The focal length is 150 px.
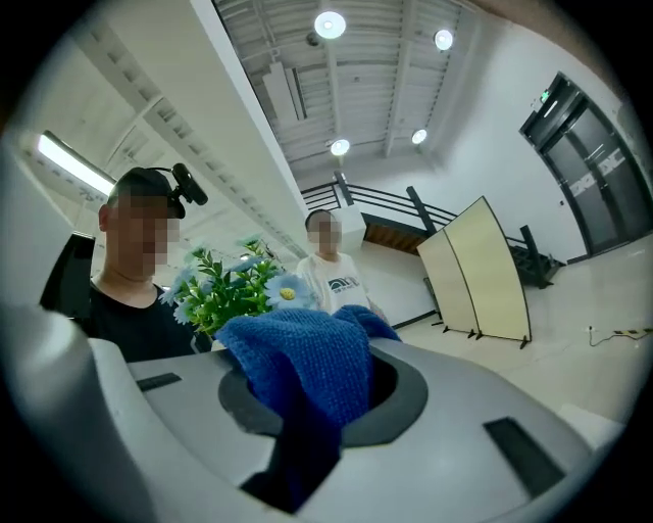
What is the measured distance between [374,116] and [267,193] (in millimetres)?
4826

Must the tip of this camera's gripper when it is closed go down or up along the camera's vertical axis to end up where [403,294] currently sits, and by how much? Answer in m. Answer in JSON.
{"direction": "down", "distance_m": 0.972}

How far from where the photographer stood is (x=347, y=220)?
125.66 inches

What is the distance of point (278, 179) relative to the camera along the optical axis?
1.401 metres

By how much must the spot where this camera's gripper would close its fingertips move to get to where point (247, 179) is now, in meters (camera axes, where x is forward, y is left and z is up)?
(1.163, 0.736, 0.786)

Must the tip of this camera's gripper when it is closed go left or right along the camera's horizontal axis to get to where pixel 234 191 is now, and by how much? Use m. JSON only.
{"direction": "left", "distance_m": 1.228}

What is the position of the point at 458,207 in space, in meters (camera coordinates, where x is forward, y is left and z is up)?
(4.170, -4.487, 1.677)

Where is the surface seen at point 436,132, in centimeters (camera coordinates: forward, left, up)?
(389.6, -391.2, 446.0)

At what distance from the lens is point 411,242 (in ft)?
12.106

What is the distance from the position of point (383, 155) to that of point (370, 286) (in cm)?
490.6

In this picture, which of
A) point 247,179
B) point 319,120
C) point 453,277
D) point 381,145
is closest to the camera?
point 247,179

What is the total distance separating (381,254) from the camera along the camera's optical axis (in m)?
4.276

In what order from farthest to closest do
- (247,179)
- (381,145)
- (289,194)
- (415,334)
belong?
(381,145), (415,334), (289,194), (247,179)

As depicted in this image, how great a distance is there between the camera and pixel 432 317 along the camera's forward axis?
11.398 ft

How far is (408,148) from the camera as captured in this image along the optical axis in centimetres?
501.5

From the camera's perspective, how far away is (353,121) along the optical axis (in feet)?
12.494

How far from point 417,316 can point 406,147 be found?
6.156 meters

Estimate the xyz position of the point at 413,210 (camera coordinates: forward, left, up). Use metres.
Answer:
(3.531, -2.212, 1.175)

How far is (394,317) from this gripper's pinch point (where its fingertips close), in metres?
4.407

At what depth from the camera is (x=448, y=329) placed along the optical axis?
2.297 metres

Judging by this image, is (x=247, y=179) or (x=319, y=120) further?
(x=319, y=120)

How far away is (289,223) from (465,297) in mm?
2959

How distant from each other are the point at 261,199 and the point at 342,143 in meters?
3.417

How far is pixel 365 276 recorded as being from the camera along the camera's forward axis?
419.1 centimetres

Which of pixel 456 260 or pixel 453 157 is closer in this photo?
pixel 456 260

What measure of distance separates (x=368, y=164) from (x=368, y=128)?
1.296 metres
